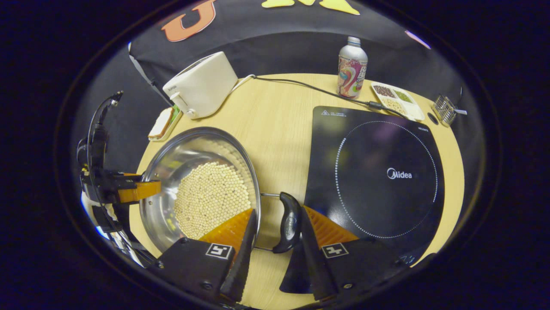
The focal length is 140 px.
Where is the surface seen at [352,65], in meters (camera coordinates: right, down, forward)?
(0.167, -0.230, 0.199)

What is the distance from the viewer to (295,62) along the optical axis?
40.2cm

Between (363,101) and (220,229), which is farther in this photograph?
(363,101)

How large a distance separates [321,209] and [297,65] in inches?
21.40

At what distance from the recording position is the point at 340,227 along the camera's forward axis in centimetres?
9.4

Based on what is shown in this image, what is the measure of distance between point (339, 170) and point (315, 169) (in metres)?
0.033

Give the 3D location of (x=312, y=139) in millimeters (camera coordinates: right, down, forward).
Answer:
(56, -33, 205)

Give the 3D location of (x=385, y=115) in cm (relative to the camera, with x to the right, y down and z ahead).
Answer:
(21.3, -9.5, 19.4)

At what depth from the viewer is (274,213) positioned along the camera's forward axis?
7.64 inches

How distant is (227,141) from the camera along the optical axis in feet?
0.619

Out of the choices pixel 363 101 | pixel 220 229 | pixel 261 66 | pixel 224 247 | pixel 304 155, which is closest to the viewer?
pixel 224 247

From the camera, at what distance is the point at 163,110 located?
355 millimetres

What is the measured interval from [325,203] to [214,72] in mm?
386

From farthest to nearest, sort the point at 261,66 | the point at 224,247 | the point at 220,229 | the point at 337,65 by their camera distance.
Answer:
the point at 261,66 → the point at 337,65 → the point at 220,229 → the point at 224,247

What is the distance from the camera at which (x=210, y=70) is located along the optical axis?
24.0 centimetres

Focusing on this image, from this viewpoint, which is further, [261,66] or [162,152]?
[261,66]

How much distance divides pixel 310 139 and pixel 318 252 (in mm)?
211

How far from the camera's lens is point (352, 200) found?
14.8cm

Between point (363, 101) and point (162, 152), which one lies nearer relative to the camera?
point (162, 152)

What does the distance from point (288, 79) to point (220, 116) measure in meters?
0.237

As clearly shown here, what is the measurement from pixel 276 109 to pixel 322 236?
0.292m

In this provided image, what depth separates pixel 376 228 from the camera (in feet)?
0.394

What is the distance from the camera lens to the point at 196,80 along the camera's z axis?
0.722ft
